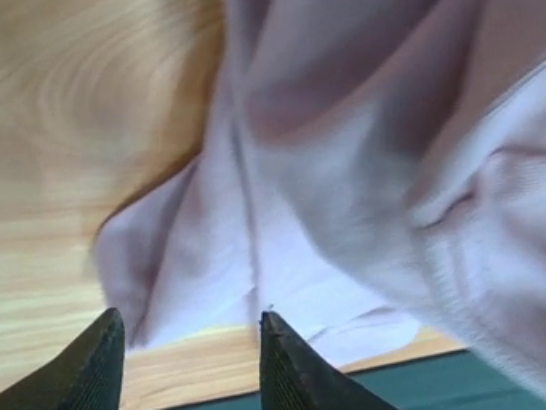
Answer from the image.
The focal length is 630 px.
Give the depth of the pink t-shirt near <442, 92> relative to the camera. Measure in m. Roughly is fine.
=> 0.11
What depth does the camera see pixel <479, 332> at? Measure in m. Roughly is fine.
=> 0.13
Where along the depth axis is pixel <391, 242>, counting from the camera? Measure in m. Roughly is fine.
=> 0.13
What's the camera's distance to pixel <481, 218>? Measure in m. Roughly is fine.
=> 0.12
